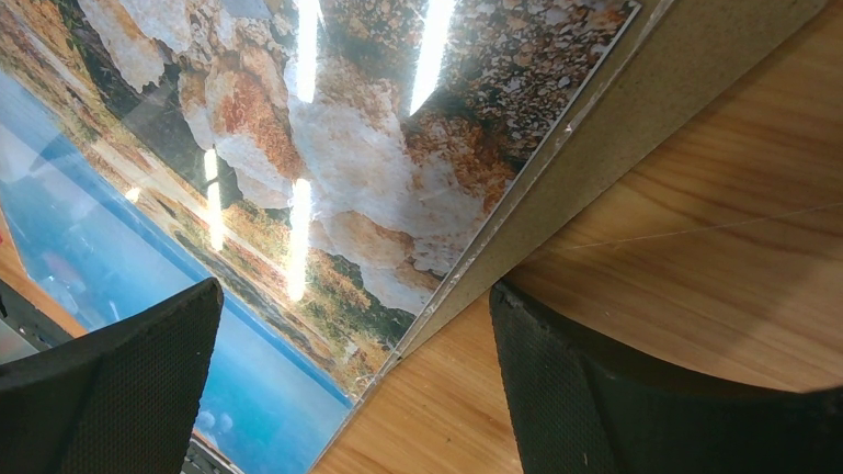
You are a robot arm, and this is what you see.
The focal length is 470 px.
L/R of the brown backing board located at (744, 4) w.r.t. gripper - Right.
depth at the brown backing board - 8.3 cm.
